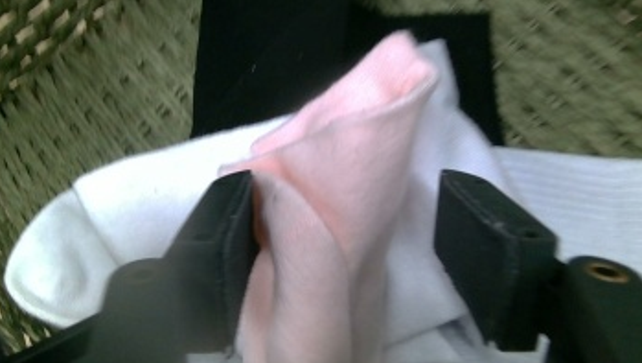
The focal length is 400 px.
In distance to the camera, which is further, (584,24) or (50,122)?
(50,122)

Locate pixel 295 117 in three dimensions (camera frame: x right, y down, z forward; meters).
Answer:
(-0.007, -0.018, 0.113)

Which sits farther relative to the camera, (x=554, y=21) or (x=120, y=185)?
(x=554, y=21)

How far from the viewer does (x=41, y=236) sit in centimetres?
13.7

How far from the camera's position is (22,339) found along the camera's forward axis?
5.49 inches

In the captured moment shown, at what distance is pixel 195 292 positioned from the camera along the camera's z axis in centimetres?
6.9

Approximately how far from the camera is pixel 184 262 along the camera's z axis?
0.067 meters

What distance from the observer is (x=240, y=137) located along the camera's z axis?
13.2cm

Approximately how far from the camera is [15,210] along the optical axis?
0.174m

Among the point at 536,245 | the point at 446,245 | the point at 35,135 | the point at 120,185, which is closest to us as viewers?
the point at 536,245

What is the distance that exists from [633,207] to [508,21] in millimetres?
81

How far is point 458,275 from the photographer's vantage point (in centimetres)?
8.7

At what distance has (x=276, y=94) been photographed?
0.449 ft

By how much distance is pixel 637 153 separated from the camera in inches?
5.73

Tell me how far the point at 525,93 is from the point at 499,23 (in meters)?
0.030

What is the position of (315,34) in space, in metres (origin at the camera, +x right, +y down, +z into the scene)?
(-0.002, -0.051, 0.137)

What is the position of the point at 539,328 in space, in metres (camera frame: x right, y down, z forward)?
(0.039, 0.026, 0.073)

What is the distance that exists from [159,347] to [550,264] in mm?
63

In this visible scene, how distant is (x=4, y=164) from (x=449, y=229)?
19.6 cm

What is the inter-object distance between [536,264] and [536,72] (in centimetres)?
11.2

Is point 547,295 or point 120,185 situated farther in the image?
point 120,185

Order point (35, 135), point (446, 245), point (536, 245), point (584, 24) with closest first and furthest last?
point (536, 245) < point (446, 245) < point (584, 24) < point (35, 135)

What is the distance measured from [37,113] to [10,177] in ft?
0.104
